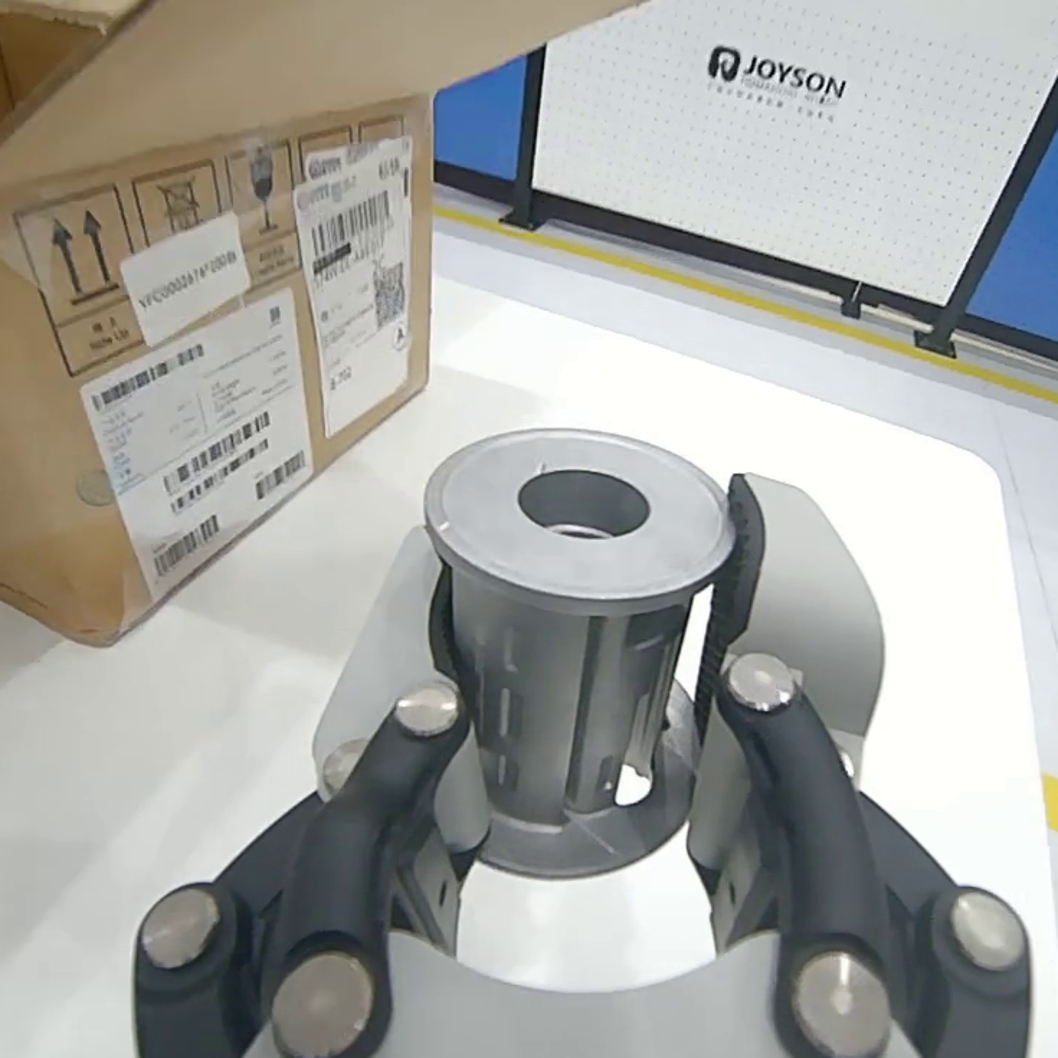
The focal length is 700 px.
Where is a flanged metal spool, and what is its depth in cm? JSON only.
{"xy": [582, 546], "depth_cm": 9.6}
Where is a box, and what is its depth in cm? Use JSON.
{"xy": [25, 313], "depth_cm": 18.3}
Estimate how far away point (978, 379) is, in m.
2.030
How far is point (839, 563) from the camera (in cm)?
9.9
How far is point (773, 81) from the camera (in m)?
2.160
